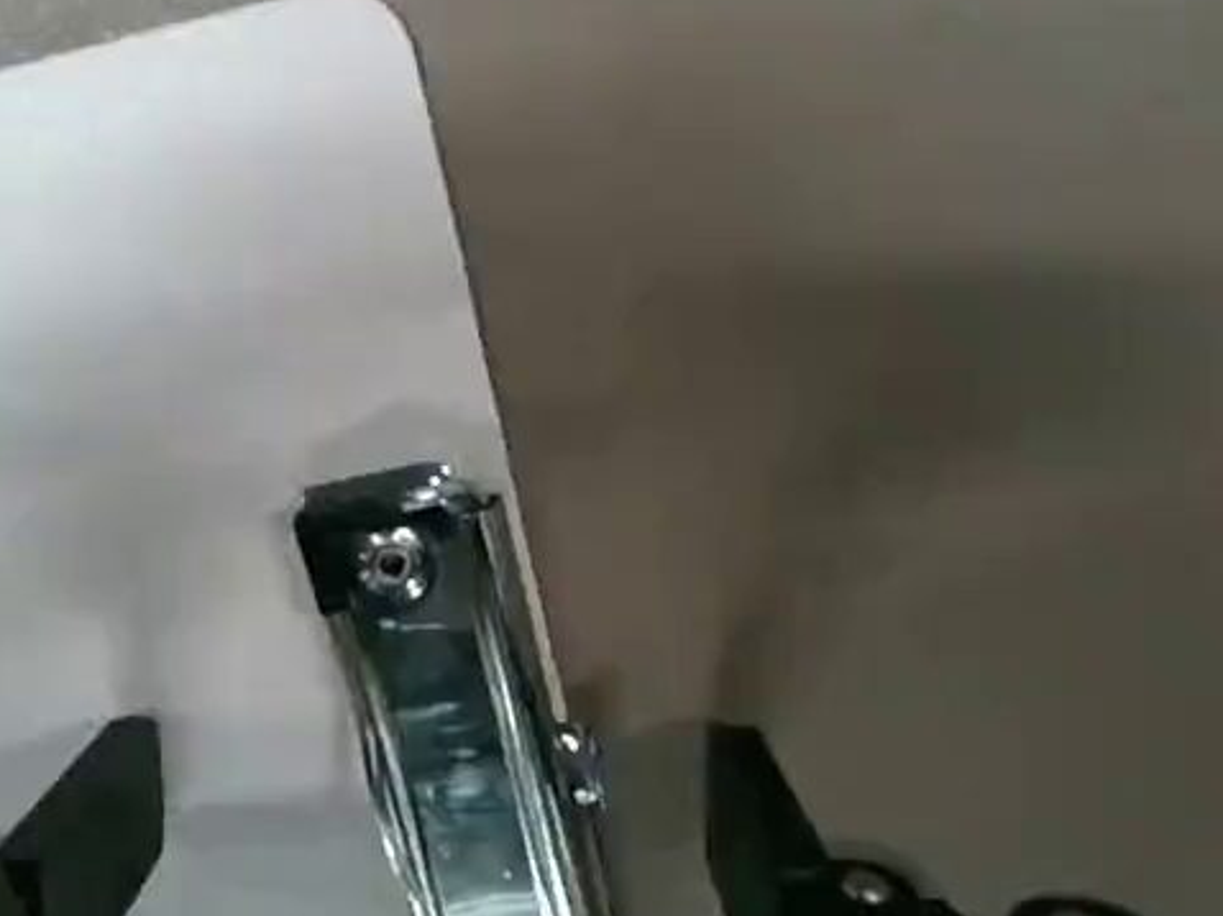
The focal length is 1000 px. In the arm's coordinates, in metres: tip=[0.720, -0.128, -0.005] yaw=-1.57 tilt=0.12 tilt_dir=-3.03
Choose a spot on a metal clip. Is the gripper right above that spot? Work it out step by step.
Metal clip: at (441, 745)
Spot straight below the gripper: (440, 745)
Offset right in the picture ≈ 0.001 m
Offset up in the picture ≈ 0.010 m
Picture right, in the arm's axes = (cos(yaw), sin(yaw)) = (cos(-1.57), sin(-1.57)) = (0.001, -1.000)
Picture up, in the arm's axes = (-sin(yaw), cos(yaw)) = (1.000, 0.001)
Move = offset right * picture right + offset up * picture up = 0.001 * (0.001, -1.000) + 0.010 * (1.000, 0.001) = (0.010, -0.001) m
Target = tip + move = (0.720, -0.128) + (0.010, -0.001) = (0.730, -0.129) m
Length of the move = sqrt(0.010^2 + (-0.001)^2) = 0.010 m
Lined up (within 0.02 m)? 0.010 < 0.02, so yes
